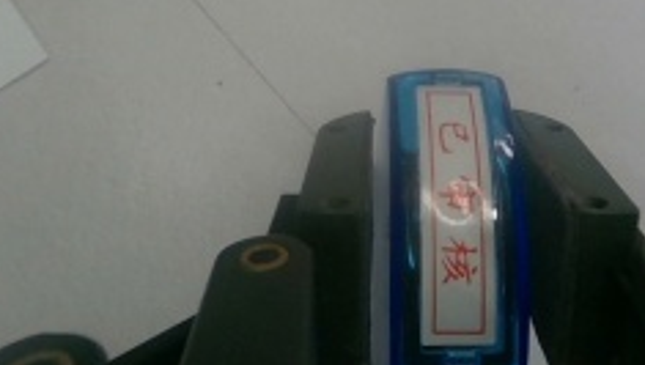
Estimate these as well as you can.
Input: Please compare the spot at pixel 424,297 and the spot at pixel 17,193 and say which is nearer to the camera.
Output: The spot at pixel 424,297 is closer.
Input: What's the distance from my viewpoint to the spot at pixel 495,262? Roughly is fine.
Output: 8 centimeters.
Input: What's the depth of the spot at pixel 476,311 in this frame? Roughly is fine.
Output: It's about 8 centimeters away.
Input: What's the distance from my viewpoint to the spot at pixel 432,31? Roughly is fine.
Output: About 16 centimeters.
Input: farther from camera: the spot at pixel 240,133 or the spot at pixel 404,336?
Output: The spot at pixel 240,133, I'd say.
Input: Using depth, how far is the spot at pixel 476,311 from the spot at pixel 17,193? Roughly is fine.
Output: Around 12 centimeters.
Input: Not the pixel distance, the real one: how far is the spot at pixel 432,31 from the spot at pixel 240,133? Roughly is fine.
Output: Looks like 6 centimeters.
